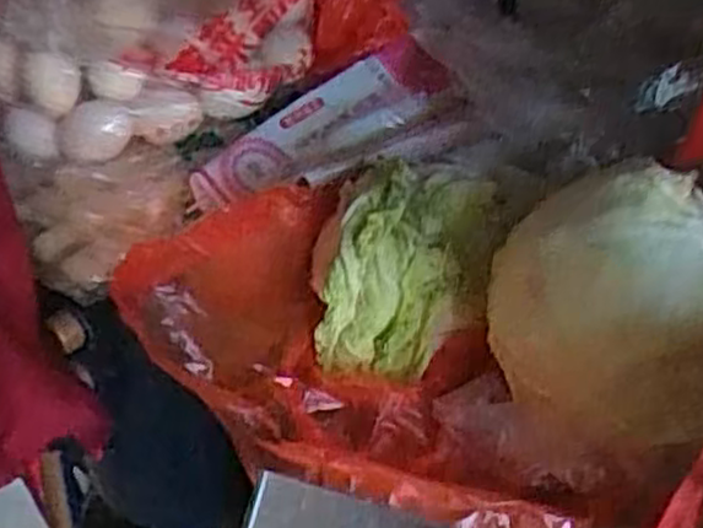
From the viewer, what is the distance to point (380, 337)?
0.498 m

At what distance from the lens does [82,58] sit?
61.0 cm

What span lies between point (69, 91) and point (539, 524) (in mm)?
439

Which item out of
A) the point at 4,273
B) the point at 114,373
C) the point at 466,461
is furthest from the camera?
the point at 114,373

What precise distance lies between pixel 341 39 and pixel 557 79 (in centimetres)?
18.1

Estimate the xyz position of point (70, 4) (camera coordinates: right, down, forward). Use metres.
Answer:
(-0.180, -0.166, 0.579)

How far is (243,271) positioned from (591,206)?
18.7 centimetres

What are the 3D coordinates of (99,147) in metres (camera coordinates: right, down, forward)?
(-0.179, -0.083, 0.647)

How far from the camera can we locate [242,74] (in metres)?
0.646

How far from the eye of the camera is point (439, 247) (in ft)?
1.624

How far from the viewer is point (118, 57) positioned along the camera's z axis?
60.2 cm

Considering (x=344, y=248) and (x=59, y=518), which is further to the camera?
(x=59, y=518)

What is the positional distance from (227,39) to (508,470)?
1.162 feet

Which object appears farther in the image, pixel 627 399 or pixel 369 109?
pixel 369 109

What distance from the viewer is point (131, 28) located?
58.9 centimetres

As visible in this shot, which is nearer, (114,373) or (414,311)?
(414,311)

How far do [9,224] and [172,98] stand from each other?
142 mm

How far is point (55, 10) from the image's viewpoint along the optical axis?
0.587m

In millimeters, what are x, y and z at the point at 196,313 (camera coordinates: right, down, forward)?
(-75, 24, 443)

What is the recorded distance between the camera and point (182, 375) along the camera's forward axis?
43.7 cm

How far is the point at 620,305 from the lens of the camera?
1.331 feet

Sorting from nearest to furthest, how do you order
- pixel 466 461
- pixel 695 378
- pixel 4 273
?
pixel 695 378
pixel 466 461
pixel 4 273

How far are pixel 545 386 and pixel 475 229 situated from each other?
107 millimetres
